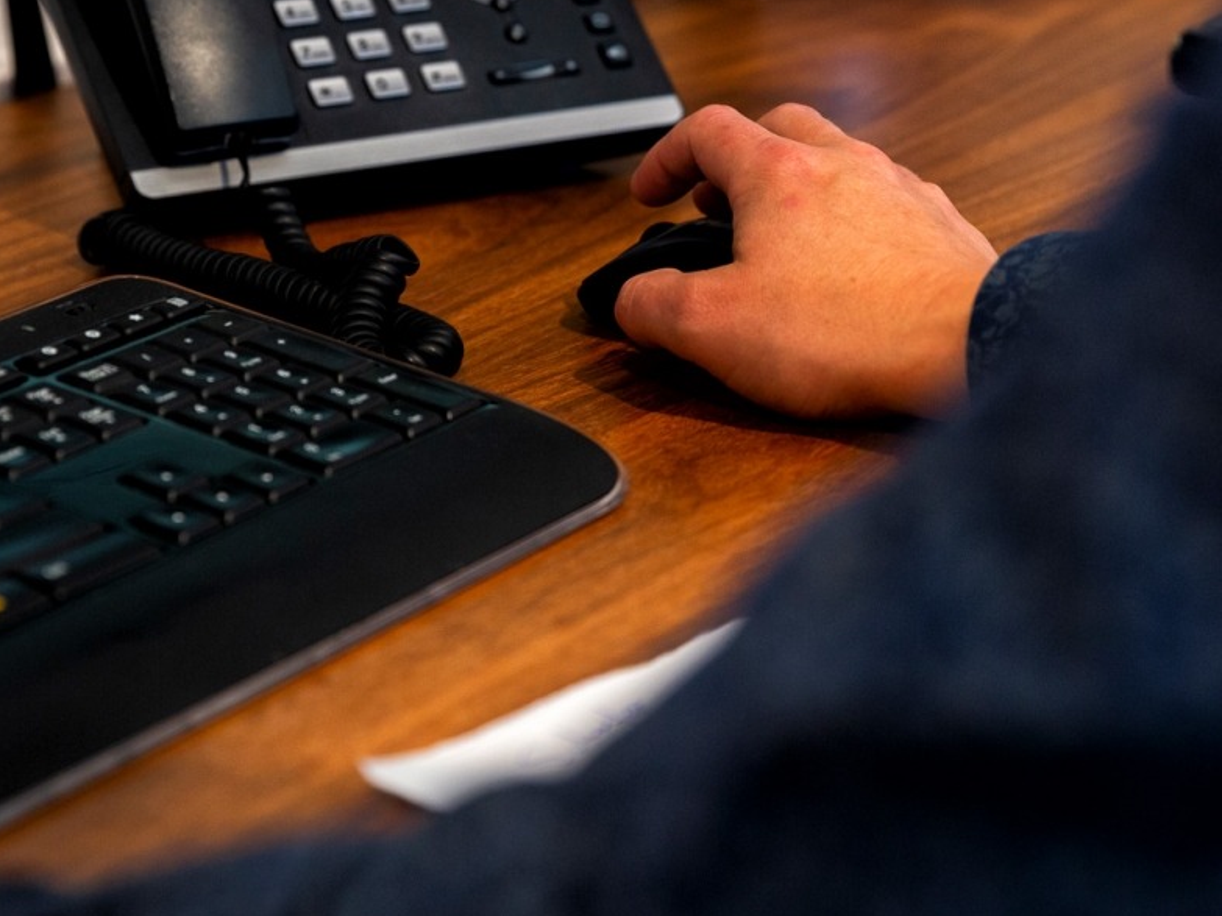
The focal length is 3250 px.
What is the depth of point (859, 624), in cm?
57.1
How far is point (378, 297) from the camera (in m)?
0.906
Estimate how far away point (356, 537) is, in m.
0.770
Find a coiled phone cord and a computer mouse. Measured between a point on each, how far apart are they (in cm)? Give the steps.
Coiled phone cord: at (291, 280), depth: about 92.5 cm
Computer mouse: at (656, 256), depth: about 90.1 cm
Offset across the image: about 10.3 cm
Depth offset = 92.5 - 90.1 = 2.4 cm
Distance = sqrt(offset across the image^2 + depth offset^2) = sqrt(10.3^2 + 2.4^2) = 10.6 cm
